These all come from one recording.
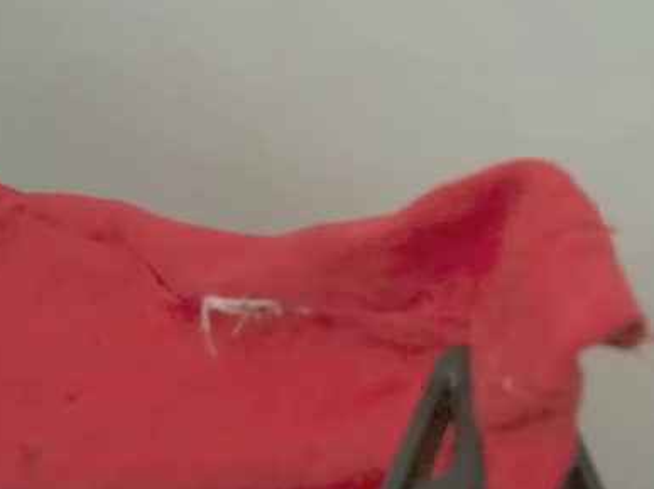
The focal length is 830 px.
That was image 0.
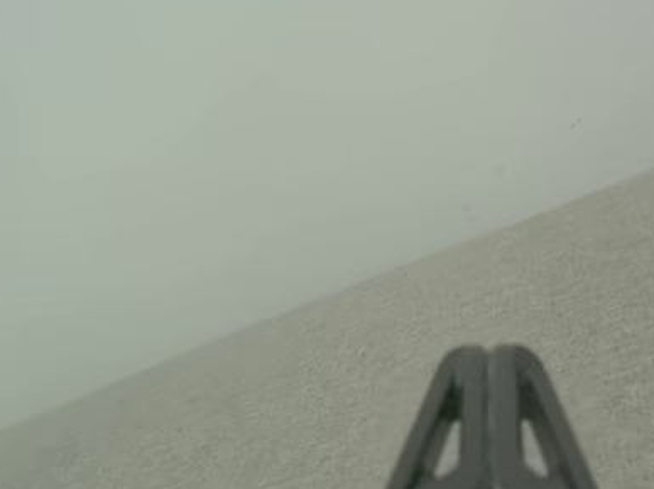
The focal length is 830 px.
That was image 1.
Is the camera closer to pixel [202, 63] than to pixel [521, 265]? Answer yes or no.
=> no
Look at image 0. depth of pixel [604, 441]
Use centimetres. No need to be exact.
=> 30 cm
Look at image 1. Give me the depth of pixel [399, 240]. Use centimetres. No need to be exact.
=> 72 cm
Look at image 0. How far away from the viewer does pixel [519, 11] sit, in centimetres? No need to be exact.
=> 26 cm
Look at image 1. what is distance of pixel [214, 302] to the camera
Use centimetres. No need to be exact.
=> 80 cm
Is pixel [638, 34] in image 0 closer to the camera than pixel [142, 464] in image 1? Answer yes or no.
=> yes
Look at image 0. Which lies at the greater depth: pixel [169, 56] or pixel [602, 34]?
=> pixel [169, 56]
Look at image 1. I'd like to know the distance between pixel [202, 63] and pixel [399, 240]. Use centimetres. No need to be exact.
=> 21 cm
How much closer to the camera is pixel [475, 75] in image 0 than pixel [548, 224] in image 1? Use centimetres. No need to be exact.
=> 17 cm
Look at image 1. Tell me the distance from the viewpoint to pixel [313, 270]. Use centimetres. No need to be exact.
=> 75 cm
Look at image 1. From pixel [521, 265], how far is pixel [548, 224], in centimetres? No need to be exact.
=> 4 cm
